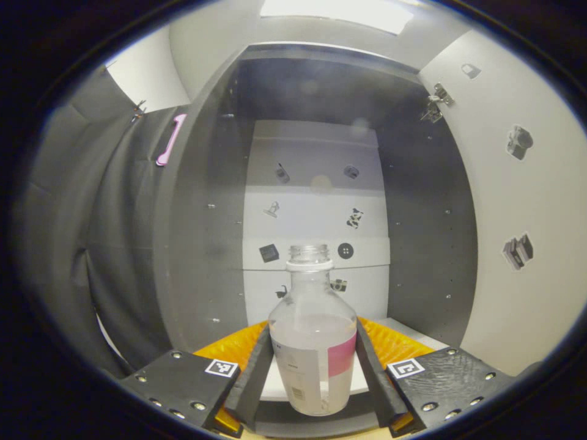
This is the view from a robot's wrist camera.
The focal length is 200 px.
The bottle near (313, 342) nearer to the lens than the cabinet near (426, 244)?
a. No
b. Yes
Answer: b
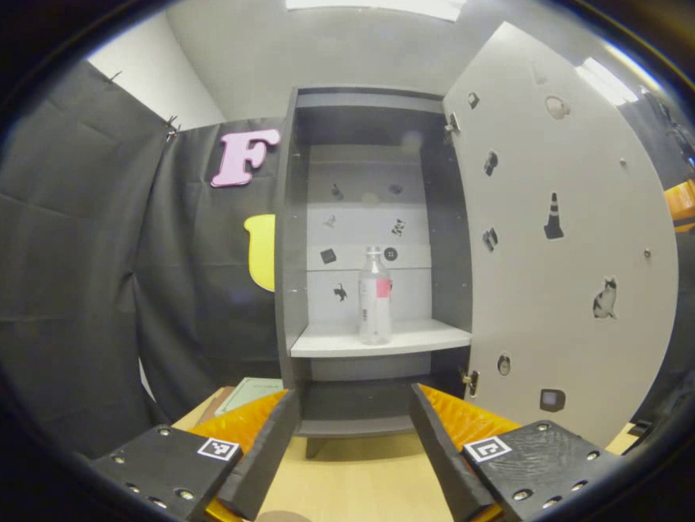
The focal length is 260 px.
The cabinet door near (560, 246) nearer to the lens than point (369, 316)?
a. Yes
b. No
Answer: a
